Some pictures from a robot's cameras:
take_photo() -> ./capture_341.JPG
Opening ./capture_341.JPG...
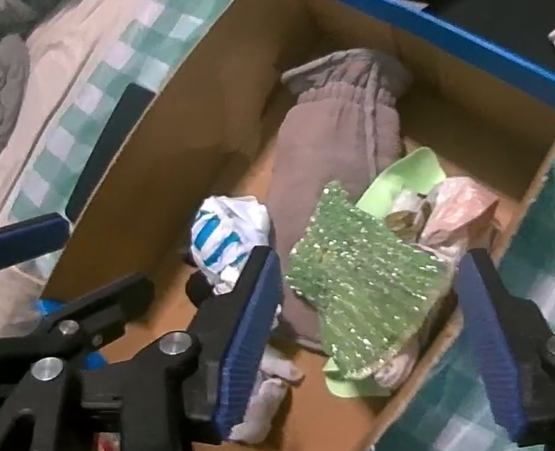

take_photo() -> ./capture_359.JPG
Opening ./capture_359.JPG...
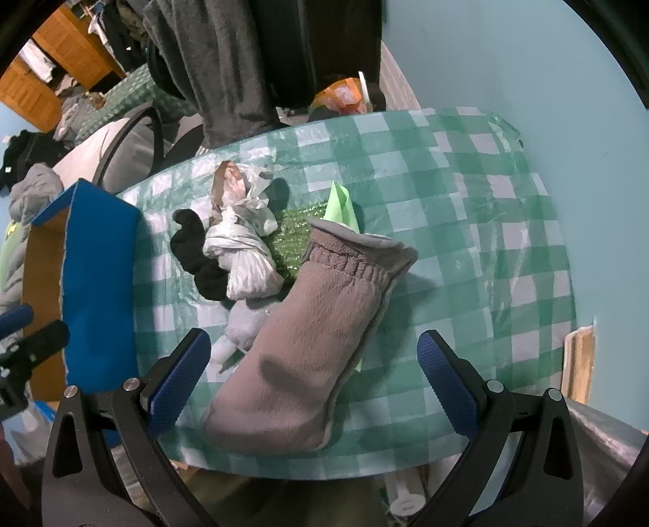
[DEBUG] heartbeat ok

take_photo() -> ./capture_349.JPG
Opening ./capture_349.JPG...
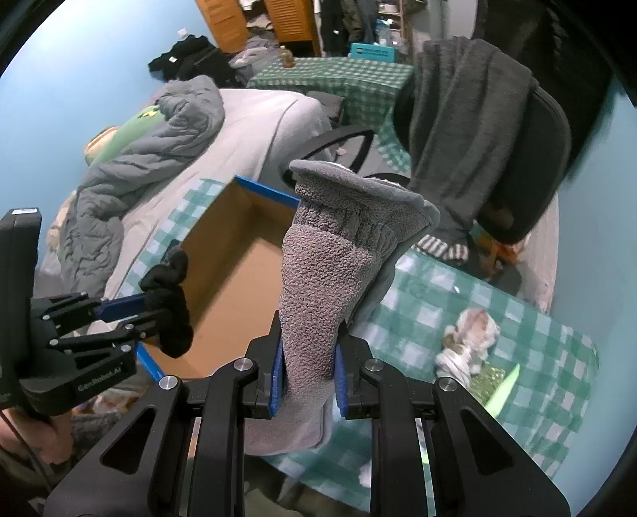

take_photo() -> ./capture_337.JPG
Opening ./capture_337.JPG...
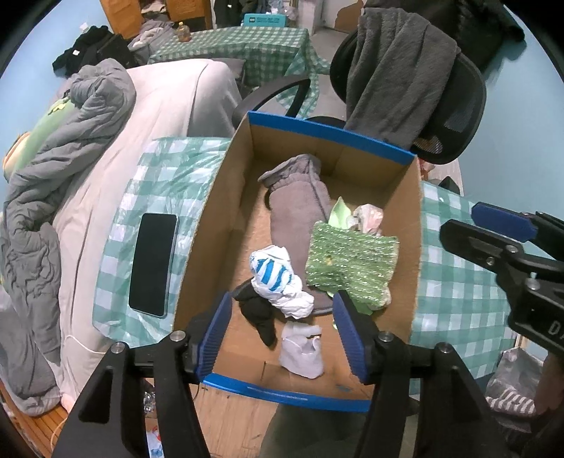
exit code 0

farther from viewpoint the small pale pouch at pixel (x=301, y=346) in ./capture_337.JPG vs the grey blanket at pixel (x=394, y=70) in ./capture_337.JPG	the grey blanket
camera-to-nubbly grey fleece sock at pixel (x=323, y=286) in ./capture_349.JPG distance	3.9 inches
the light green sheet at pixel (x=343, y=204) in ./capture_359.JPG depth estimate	8.3 inches
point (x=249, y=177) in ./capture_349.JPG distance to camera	37.6 inches
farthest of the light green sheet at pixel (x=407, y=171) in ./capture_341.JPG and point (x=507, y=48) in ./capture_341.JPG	point (x=507, y=48) in ./capture_341.JPG
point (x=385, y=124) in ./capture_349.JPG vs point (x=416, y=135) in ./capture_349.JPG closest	point (x=416, y=135) in ./capture_349.JPG
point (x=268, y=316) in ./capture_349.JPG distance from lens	14.6 inches
